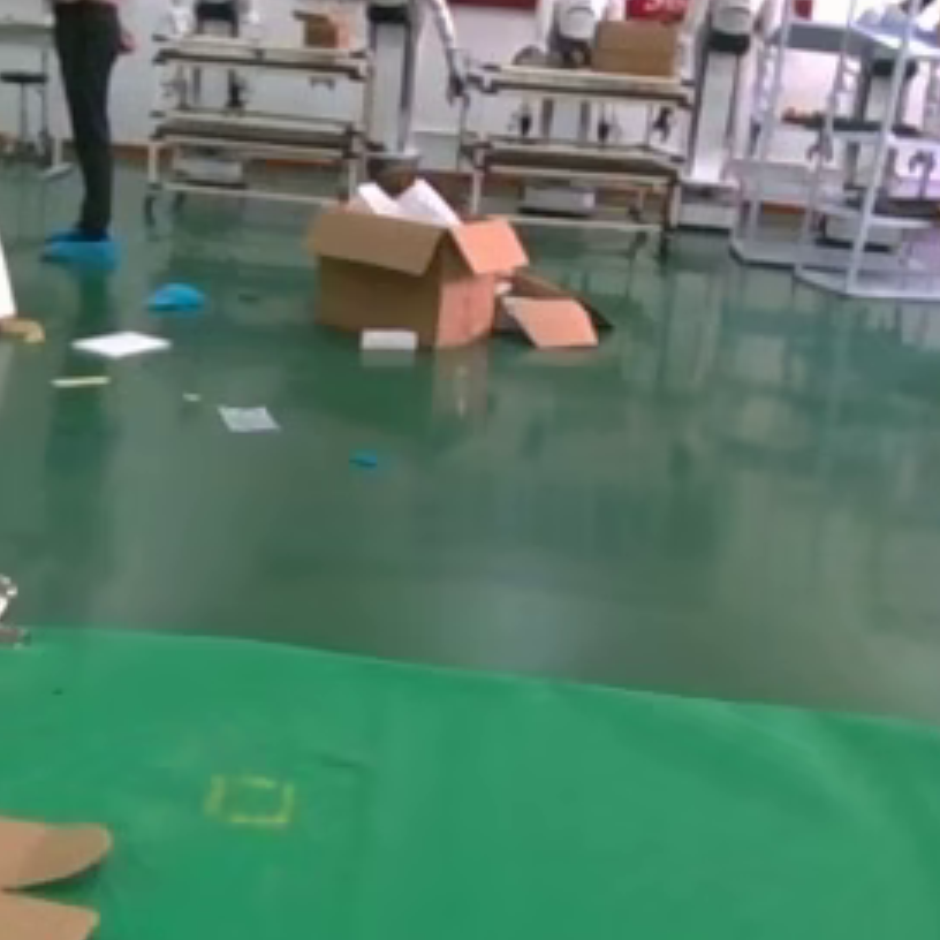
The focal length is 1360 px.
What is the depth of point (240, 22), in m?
5.803
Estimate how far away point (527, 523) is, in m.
3.169
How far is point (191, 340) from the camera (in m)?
4.418
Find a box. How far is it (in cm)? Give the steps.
Pixel: (388, 271)
Endpoints: (319, 270), (495, 286)
Size in pixels = √((495 - 319)² + (286 - 270)²) = 177 px
Actual size ≈ 58.6 cm
Distance from the camera = focal length × actual size / size in pixels = 1360 × 58.6 / 177 = 450.3 cm
